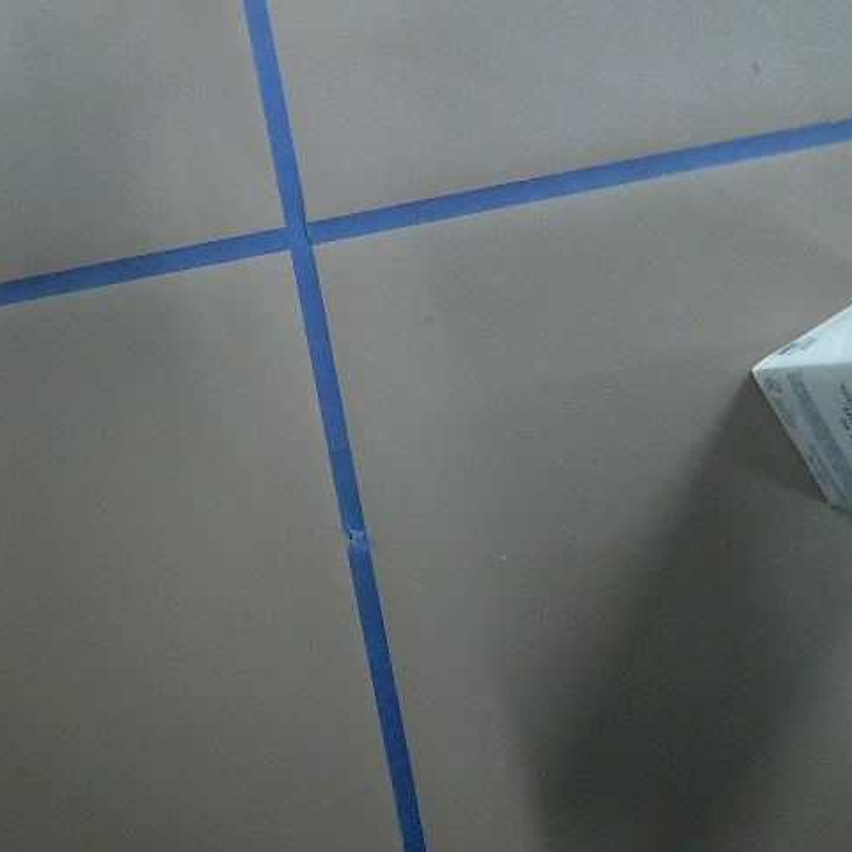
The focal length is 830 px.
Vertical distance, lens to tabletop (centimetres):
35.8
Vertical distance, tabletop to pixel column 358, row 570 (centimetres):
0.0
